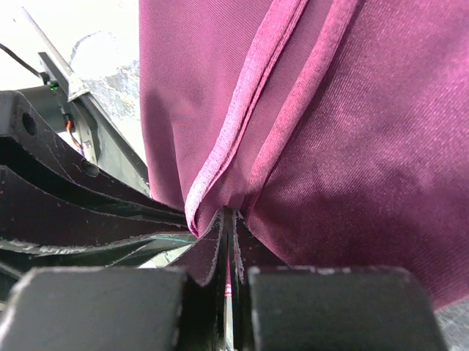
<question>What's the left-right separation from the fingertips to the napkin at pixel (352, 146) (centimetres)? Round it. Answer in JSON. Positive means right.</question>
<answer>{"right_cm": 4}</answer>
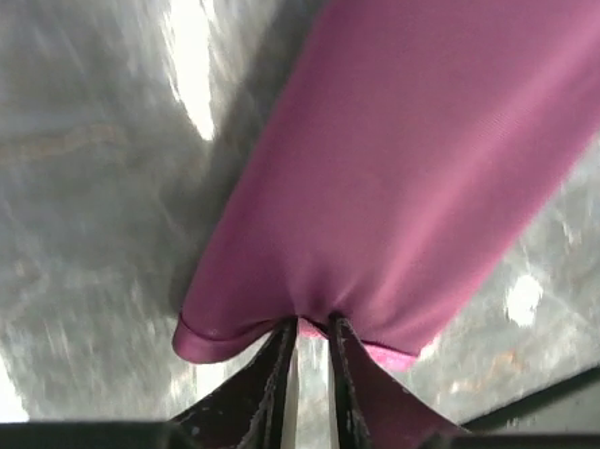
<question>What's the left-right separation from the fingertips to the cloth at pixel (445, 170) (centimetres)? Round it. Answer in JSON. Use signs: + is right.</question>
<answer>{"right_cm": 4}</answer>
